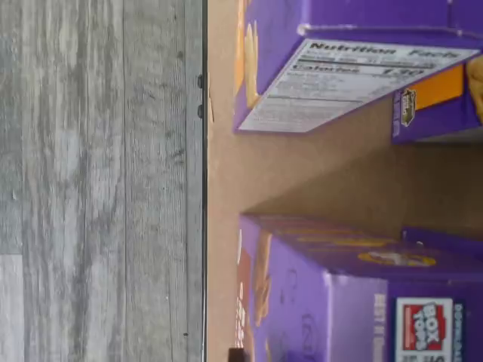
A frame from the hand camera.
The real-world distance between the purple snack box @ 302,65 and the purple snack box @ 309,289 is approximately 0.06 meters.
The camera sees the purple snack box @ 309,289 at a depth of 0.11 meters.
